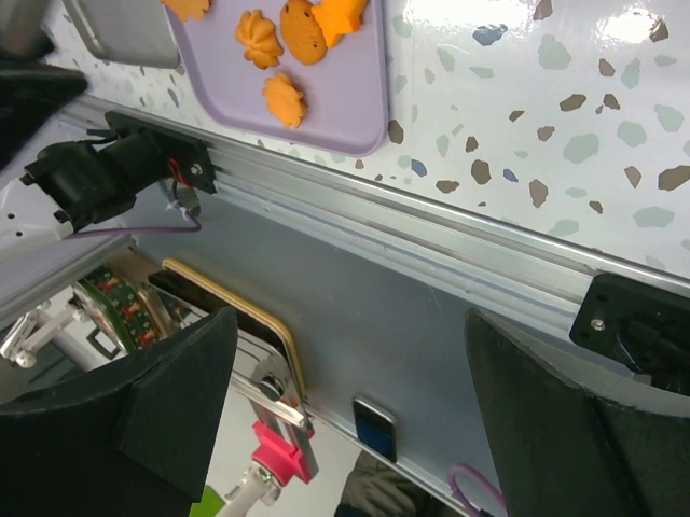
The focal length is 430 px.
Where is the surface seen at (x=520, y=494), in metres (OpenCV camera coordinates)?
(0.040, 0.055, 0.101)

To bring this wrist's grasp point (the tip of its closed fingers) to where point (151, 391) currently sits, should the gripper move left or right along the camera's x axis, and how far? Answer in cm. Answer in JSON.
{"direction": "left", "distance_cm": 4.0}

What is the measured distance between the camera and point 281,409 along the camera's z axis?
79.7 cm

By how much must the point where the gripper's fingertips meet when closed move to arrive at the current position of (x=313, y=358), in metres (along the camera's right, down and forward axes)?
(-0.061, 0.127, 0.511)

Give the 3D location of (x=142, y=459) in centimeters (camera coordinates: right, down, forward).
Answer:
(-4.2, 3.8, 8.3)

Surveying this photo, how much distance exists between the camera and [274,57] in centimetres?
33.5

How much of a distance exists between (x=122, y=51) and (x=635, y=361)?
580 mm

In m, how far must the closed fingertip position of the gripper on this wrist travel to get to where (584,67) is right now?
0.190

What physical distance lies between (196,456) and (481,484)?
0.555m

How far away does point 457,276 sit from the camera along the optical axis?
0.367m

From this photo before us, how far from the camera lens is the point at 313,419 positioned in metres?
0.834

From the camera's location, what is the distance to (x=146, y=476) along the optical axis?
84 mm

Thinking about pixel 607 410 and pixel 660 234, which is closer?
pixel 607 410

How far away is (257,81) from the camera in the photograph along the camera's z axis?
0.367 meters

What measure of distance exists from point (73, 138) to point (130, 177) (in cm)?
31.0

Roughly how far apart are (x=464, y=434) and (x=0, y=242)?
1.785ft

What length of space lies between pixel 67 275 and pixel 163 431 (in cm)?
82.2

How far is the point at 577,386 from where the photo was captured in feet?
0.257

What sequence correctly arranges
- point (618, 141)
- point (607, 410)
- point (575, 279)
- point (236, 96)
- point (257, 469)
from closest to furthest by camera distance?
point (607, 410) → point (618, 141) → point (575, 279) → point (236, 96) → point (257, 469)

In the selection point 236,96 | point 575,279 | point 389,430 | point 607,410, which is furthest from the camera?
point 389,430

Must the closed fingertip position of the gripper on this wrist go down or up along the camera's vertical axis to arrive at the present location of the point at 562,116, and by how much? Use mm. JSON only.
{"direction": "up", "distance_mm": 104}

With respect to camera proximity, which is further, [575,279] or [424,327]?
[424,327]

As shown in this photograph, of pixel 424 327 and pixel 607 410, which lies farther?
pixel 424 327

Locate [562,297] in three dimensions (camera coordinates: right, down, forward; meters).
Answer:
(0.157, 0.025, 0.317)

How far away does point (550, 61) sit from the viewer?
0.230 metres

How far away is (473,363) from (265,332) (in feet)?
1.795

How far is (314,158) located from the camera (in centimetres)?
38.9
